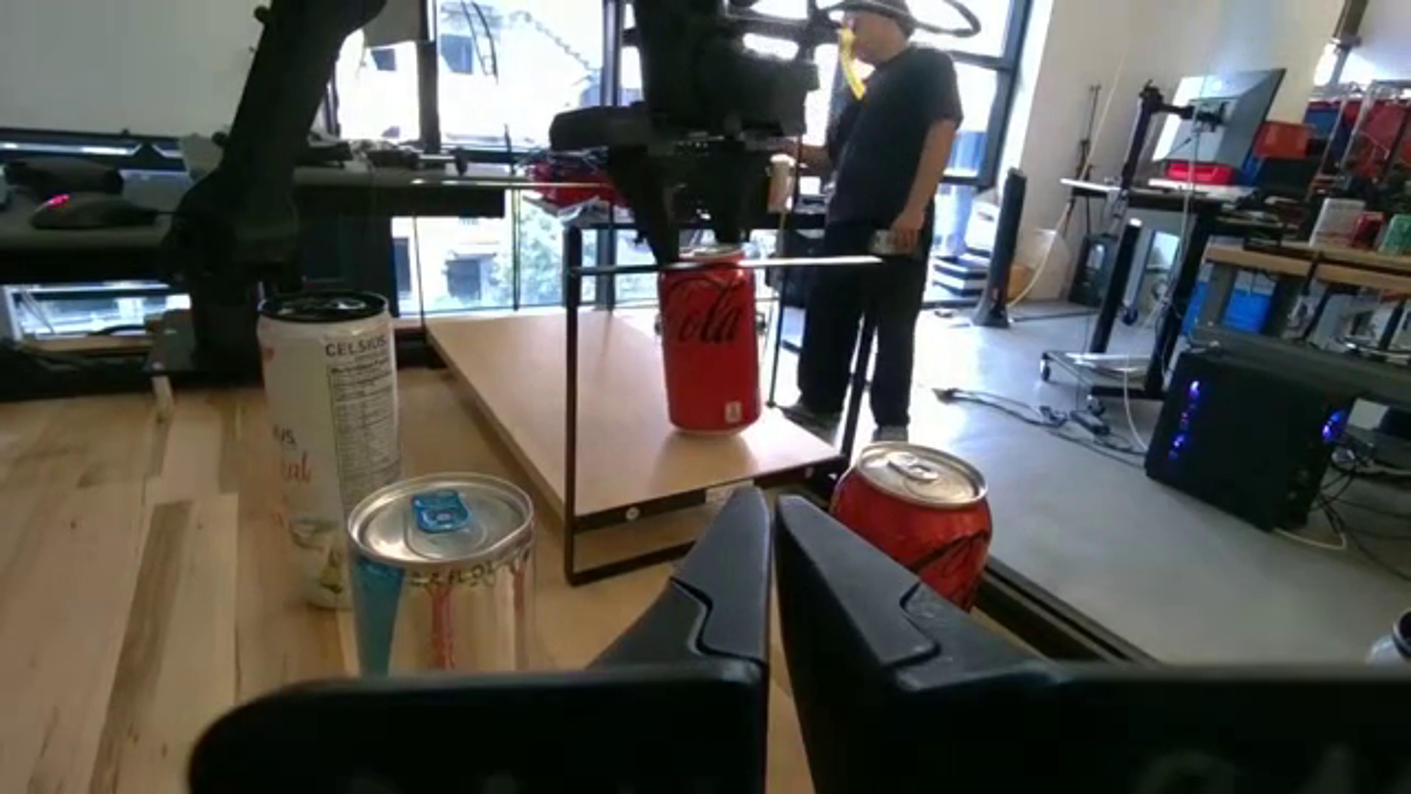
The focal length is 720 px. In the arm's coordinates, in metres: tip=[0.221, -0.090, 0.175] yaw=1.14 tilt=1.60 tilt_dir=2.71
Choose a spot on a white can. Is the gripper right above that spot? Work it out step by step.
White can: at (325, 329)
Where the gripper would land: below the image
Gap right in the image ~ -0.181 m
Gap up in the image ~ 0.206 m
Image right, in the arm's axes = (cos(yaw), sin(yaw)) = (cos(1.14), sin(1.14)) = (0.418, 0.909)
Image up, in the arm's axes = (-sin(yaw), cos(yaw)) = (-0.909, 0.418)
Move = gap right * image right + gap up * image up = -0.181 * (0.418, 0.909) + 0.206 * (-0.909, 0.418) = (-0.263, -0.078) m
Goal = tip + move = (0.221, -0.090) + (-0.263, -0.078) = (-0.042, -0.168) m
Length of the move = sqrt((-0.263)**2 + (-0.078)**2) = 0.274 m
Lined up (within 0.02 m)? 0.274 >= 0.02, so no
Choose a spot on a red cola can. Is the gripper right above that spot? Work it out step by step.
Red cola can: at (708, 296)
Where the gripper would land: below the image
Gap right in the image ~ -0.014 m
Gap up in the image ~ 0.349 m
Image right, in the arm's axes = (cos(yaw), sin(yaw)) = (cos(1.14), sin(1.14)) = (0.418, 0.909)
Image up, in the arm's axes = (-sin(yaw), cos(yaw)) = (-0.909, 0.418)
Move = gap right * image right + gap up * image up = -0.014 * (0.418, 0.909) + 0.349 * (-0.909, 0.418) = (-0.323, 0.133) m
Goal = tip + move = (0.221, -0.090) + (-0.323, 0.133) = (-0.102, 0.043) m
Length of the move = sqrt((-0.323)**2 + 0.133**2) = 0.349 m
Lined up (within 0.02 m)? 0.349 >= 0.02, so no
